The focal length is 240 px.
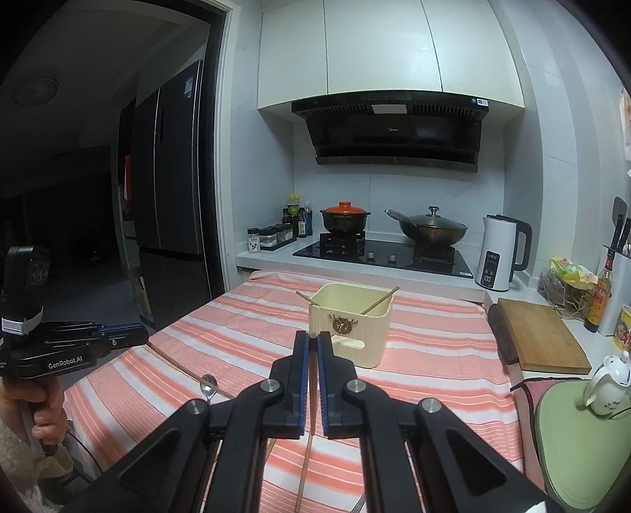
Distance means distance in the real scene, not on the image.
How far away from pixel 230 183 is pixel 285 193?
475 millimetres

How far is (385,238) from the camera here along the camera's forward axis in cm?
131.4

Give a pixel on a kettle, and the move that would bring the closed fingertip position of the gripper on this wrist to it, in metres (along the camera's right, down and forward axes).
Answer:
[499,252], offset (0.601, -0.102, 0.476)

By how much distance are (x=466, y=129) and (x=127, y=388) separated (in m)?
1.48

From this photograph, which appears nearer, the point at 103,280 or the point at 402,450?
the point at 402,450

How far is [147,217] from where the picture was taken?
1282mm

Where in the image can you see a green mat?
(575,434)

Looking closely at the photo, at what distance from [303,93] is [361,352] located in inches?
42.65

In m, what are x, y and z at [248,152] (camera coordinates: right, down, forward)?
(-0.302, -0.575, 1.024)

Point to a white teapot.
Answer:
(605, 385)

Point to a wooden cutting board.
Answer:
[540,336]

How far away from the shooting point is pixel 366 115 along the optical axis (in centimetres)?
96.7

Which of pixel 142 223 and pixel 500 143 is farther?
pixel 142 223

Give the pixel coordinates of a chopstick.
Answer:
[185, 369]

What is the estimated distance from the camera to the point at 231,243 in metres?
1.03

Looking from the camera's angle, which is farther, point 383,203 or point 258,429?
point 383,203

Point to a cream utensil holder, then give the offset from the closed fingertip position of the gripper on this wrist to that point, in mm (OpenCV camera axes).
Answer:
[350, 327], offset (73, 67, 318)

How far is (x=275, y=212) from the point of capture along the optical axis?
1.31m

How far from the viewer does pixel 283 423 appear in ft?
0.22

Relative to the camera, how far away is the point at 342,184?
1.34 m

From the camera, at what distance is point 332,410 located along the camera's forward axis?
7.5 centimetres

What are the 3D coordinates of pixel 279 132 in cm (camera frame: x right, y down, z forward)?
(-18.3, -80.6, 121.9)

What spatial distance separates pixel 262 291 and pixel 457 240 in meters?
0.81
